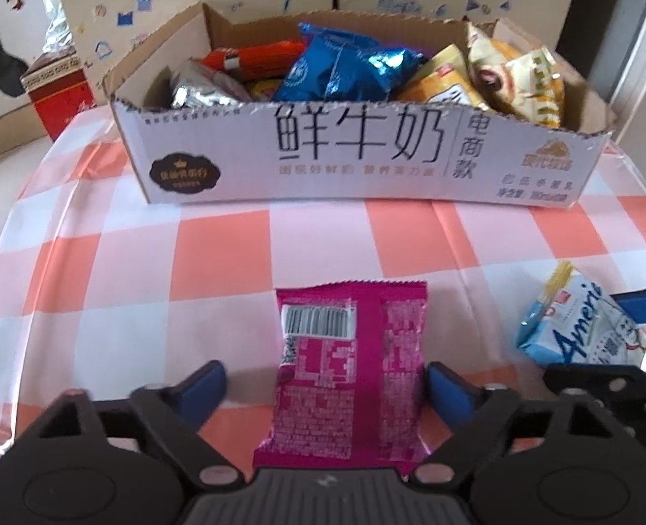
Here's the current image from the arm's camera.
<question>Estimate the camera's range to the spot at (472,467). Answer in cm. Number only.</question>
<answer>5.9</answer>
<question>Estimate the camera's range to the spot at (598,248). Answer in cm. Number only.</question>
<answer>19.6</answer>
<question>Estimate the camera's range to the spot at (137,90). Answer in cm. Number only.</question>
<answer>17.1</answer>
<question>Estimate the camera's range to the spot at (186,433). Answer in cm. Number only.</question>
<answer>7.1</answer>
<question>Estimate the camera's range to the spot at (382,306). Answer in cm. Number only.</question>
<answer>14.5</answer>
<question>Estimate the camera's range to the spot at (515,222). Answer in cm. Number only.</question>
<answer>20.5</answer>
